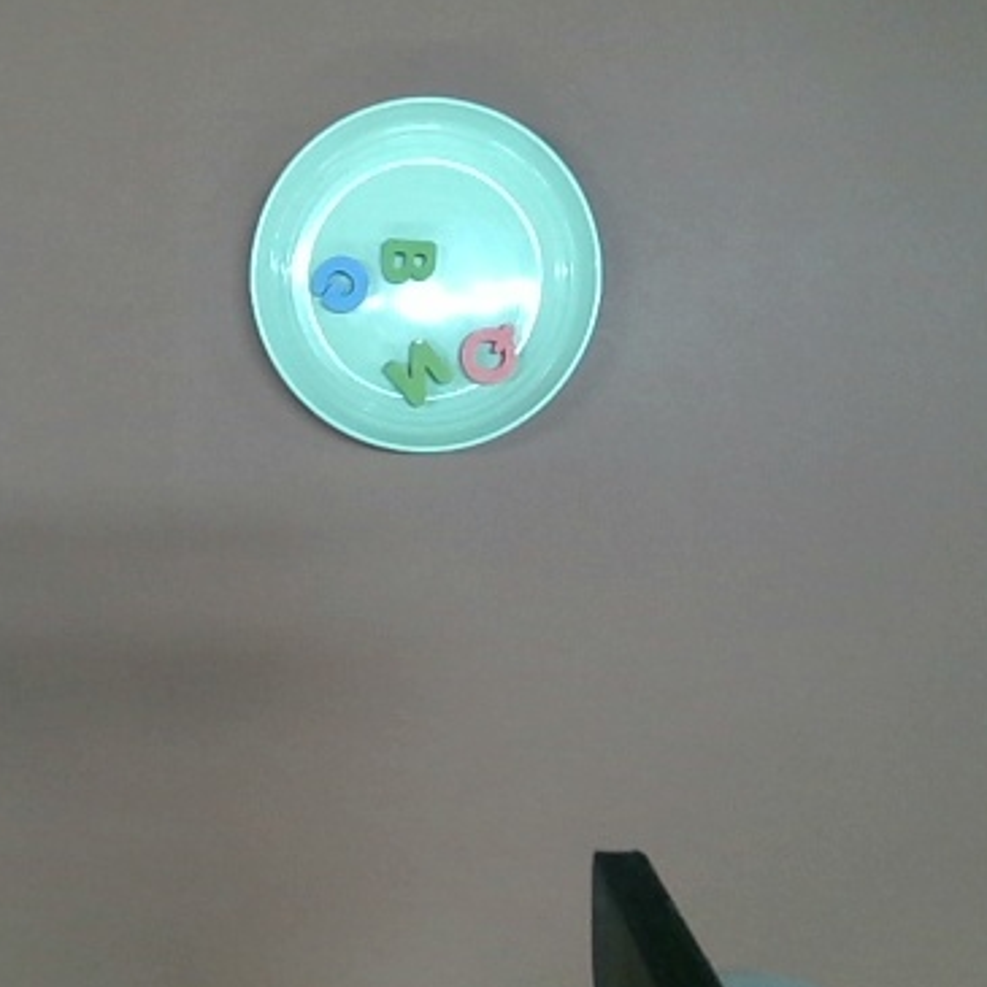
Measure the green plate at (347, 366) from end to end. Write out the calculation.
Real size ≈ 20.0 cm
Edge pixels: (427, 98), (427, 452)
Size in pixels = 452 − 98 = 354 px
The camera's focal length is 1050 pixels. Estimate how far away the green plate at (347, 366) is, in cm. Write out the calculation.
Depth = focal length × real size / size in pixels = 1050 × 20.0 / 354 = 59.3 cm
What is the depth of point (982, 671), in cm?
63.0
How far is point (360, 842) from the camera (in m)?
0.648
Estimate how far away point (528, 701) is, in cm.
63.7
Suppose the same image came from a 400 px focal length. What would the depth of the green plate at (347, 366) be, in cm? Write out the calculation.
Depth = focal length × real size / size in pixels = 400 × 20.0 / 354 = 22.6 cm
